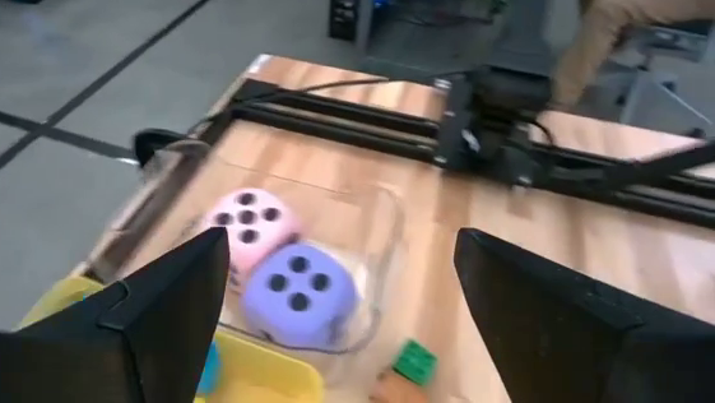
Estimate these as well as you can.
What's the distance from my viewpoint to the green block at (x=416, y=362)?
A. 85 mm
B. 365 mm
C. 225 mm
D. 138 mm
B.
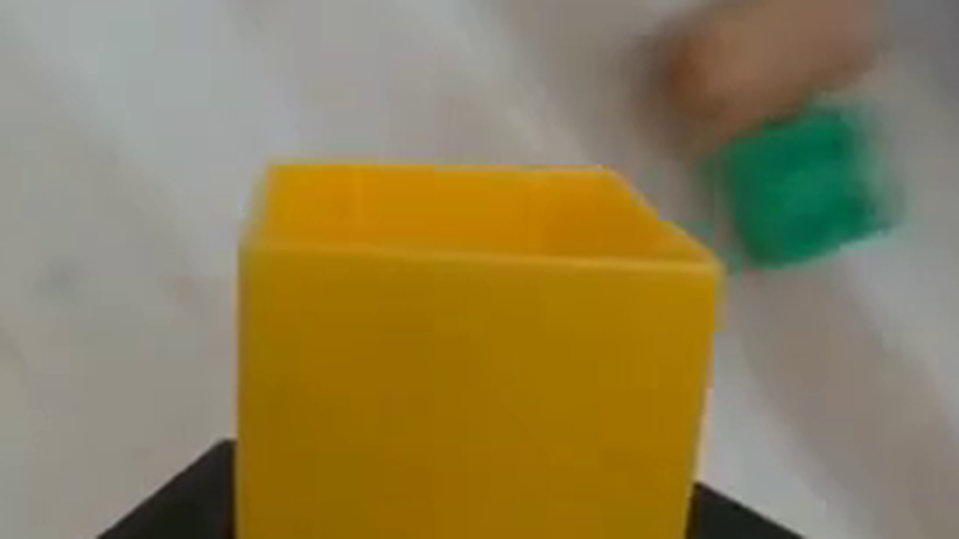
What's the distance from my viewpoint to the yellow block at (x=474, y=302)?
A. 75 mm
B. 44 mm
A.
